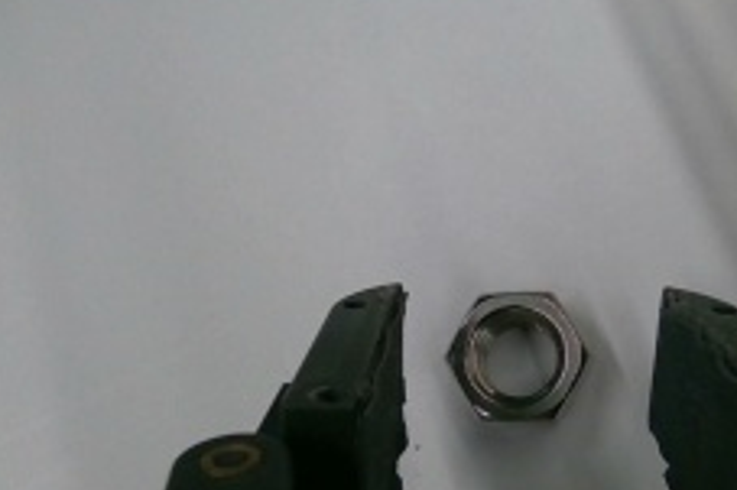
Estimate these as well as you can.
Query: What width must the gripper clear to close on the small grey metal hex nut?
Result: 0.9 in
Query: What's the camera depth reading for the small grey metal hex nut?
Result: 4.7 in
